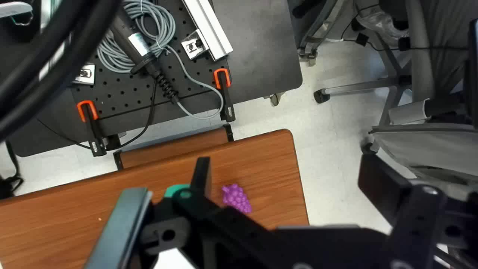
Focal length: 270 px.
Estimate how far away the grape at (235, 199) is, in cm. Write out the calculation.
Physical size: about 5.0 cm
Edges: (223, 203), (247, 197)
Apparent size = sqrt((247 - 223)^2 + (203 - 197)^2) = 25 px
Depth = focal length * physical size / apparent size = 270 * 5.0 / 25 = 54.0 cm
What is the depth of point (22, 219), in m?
0.510
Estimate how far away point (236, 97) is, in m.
0.586
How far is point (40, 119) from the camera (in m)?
0.536
